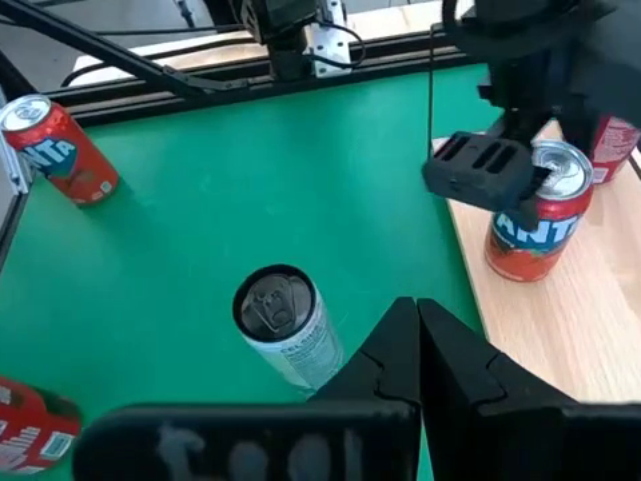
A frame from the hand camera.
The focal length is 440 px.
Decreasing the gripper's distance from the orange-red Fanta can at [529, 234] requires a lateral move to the right.
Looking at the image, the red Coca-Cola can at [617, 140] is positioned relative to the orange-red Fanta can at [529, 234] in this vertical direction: up.
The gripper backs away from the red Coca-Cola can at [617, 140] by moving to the left.
